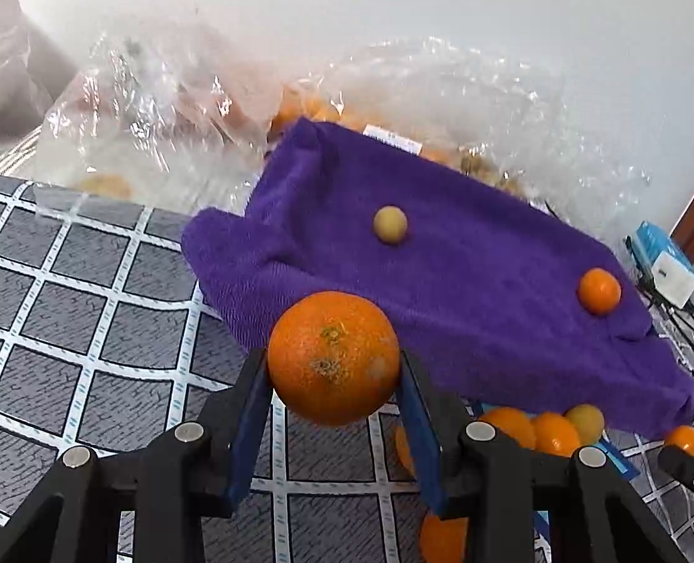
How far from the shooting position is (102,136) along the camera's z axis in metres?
0.207

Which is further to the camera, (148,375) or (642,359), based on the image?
(642,359)

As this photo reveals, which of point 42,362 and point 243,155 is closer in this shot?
point 42,362

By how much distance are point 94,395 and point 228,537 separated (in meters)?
0.075

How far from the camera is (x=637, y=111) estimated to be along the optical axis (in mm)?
409

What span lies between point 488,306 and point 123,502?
0.235 meters

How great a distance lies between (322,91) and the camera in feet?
1.117

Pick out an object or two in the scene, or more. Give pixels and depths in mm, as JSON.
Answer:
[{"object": "checked cloth", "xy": [26, 301], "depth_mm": 135}, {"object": "large orange", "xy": [332, 357], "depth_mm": 101}]

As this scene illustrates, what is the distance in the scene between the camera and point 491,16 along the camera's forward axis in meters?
0.348

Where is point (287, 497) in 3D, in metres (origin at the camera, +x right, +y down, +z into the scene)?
(-0.021, 0.081, 0.127)

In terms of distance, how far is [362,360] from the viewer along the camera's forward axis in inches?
4.02

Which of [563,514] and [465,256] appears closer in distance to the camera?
[563,514]

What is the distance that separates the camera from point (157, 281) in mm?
175

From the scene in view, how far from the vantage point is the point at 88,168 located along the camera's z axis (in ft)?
0.655

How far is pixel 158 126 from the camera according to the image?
0.751 ft

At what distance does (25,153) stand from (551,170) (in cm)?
52.3

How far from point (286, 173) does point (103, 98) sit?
0.146 meters

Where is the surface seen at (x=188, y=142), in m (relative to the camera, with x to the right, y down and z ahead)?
(-0.110, -0.096, 0.239)
